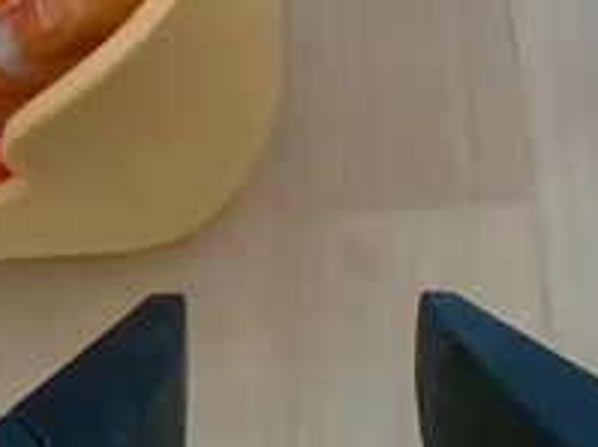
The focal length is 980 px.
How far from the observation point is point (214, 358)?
0.561 feet

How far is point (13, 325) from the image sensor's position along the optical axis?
180mm

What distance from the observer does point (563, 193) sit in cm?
17.1

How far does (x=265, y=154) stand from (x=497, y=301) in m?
0.050

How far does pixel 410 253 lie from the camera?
0.172 m

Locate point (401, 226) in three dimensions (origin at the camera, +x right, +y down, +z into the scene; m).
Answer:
(0.017, 0.000, 0.174)

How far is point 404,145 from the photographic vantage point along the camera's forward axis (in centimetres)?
18.0

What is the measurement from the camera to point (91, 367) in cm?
8.4

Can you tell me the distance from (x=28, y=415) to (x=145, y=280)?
0.105 m

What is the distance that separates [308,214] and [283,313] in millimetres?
19

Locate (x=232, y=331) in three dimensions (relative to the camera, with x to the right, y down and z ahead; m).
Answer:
(-0.012, 0.019, 0.172)

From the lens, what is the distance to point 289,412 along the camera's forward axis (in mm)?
166

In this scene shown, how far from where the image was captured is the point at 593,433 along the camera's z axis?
7.5 cm

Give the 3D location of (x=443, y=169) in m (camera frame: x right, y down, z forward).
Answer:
(0.025, -0.010, 0.177)

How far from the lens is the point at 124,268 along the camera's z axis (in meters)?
0.180

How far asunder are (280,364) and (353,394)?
0.044 feet
